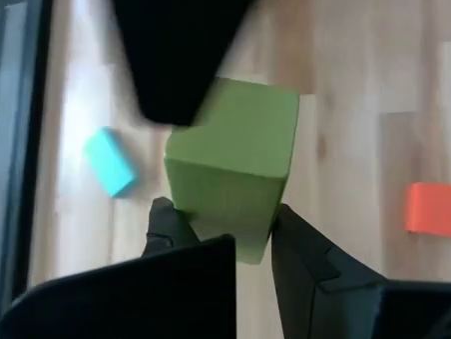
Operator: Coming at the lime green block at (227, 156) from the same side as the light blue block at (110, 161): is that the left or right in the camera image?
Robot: left
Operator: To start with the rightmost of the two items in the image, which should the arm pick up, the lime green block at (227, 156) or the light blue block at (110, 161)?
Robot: the lime green block
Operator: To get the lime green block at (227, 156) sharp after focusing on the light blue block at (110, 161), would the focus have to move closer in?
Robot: yes
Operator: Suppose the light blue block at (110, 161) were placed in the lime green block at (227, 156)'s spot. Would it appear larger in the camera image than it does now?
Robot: yes
